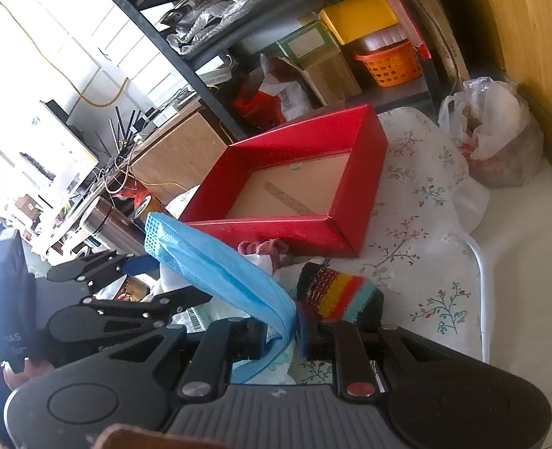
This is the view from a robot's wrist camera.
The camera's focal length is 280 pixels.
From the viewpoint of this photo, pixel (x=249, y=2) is 48 cm away.
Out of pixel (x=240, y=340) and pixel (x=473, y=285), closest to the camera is pixel (x=240, y=340).
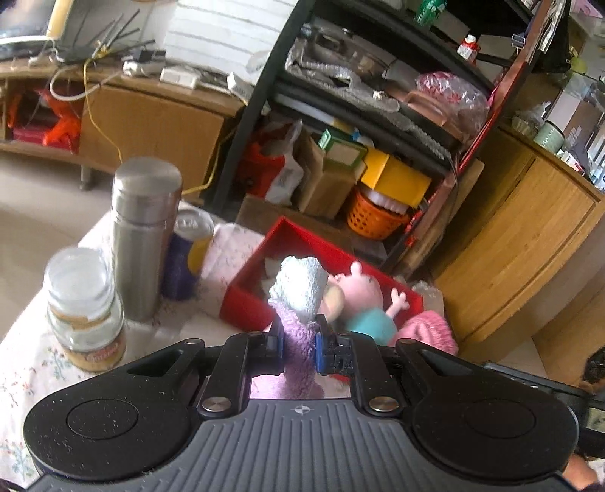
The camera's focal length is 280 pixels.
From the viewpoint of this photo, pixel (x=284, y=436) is 5 cm away.
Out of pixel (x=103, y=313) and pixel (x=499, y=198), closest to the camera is pixel (x=103, y=313).
